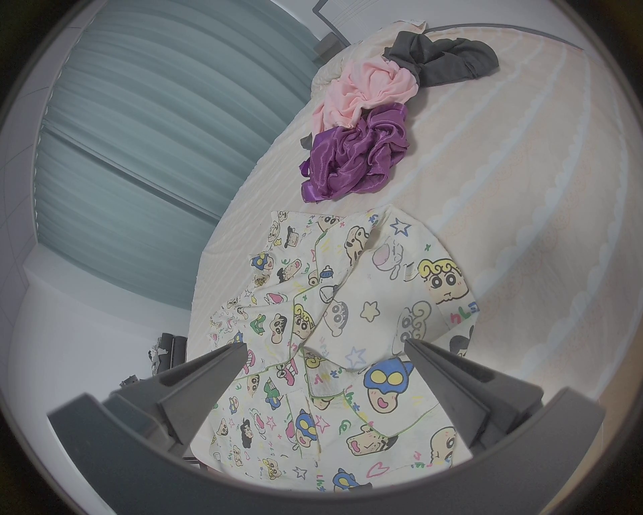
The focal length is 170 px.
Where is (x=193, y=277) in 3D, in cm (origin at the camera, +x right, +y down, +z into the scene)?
(-150.3, 23.5, 176.2)

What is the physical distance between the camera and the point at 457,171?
158 mm

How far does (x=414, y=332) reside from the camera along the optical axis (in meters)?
0.130

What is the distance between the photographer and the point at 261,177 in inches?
29.66

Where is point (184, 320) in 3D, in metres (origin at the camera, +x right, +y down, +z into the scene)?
(-1.899, 0.869, 1.952)

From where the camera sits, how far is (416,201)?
0.187m

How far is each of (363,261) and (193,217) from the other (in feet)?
5.579

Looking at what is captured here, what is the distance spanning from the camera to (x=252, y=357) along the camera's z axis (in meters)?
0.289

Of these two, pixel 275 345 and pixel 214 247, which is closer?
pixel 275 345

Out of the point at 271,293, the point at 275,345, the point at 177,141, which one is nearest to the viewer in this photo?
the point at 275,345

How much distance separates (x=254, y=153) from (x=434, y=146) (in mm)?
1408

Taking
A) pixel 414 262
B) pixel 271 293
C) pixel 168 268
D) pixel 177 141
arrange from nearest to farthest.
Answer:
1. pixel 414 262
2. pixel 271 293
3. pixel 177 141
4. pixel 168 268

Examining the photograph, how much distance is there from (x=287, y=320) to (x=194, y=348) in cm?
75.5

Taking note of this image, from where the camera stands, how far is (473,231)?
131 mm

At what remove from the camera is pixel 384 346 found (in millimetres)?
155

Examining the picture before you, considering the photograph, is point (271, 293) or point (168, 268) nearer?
point (271, 293)

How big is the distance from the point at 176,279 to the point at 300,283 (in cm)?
221.7

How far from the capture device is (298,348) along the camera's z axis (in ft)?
0.731

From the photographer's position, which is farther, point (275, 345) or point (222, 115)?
point (222, 115)

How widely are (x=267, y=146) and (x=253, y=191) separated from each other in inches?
29.11

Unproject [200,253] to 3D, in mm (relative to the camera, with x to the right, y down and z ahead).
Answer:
(-1265, -44, 1603)

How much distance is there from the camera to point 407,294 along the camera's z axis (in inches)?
6.12

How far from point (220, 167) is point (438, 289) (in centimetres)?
159.1
